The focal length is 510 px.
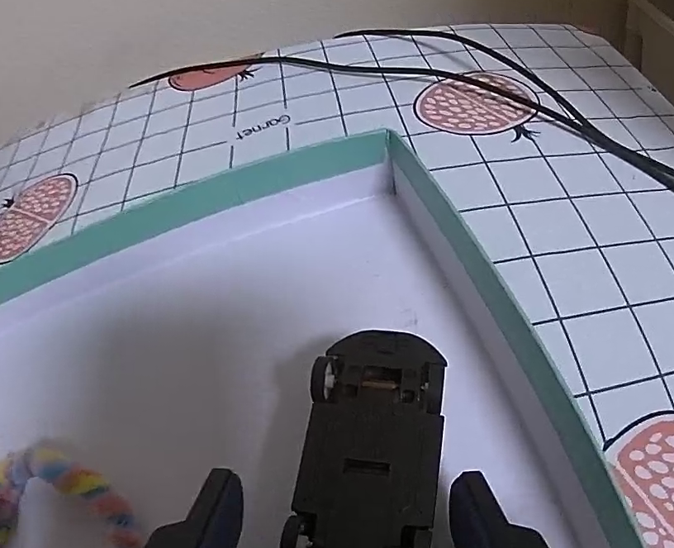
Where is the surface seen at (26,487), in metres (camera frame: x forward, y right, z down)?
(0.144, -0.112, 0.071)

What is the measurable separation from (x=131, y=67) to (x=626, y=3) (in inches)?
17.20

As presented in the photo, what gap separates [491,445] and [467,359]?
0.030m

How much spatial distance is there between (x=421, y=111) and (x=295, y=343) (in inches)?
5.86

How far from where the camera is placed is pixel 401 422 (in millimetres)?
120

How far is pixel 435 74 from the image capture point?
26.7cm

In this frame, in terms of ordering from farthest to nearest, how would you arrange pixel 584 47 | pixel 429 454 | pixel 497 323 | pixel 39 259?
pixel 584 47 → pixel 39 259 → pixel 497 323 → pixel 429 454

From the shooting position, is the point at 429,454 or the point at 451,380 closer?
the point at 429,454

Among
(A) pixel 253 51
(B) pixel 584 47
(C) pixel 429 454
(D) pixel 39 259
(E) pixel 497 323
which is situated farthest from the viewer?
(A) pixel 253 51

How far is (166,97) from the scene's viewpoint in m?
0.313

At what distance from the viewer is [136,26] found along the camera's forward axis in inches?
14.18

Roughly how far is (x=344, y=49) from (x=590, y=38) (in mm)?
173

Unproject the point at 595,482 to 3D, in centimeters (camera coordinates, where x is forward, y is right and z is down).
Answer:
(10.4, 6.3, 4.9)

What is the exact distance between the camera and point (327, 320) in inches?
6.84

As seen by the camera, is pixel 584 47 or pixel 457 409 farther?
pixel 584 47

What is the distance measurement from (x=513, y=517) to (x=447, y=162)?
0.156 metres

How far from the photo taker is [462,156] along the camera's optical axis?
226 millimetres

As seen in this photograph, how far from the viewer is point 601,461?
0.101 metres

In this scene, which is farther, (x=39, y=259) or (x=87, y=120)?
(x=87, y=120)

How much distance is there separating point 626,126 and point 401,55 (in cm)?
14.2

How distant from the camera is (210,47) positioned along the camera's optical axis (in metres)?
0.386

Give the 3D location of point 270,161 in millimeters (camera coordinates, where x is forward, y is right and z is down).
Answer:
(192, -25, -44)

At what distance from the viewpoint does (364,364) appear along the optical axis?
13.3 cm
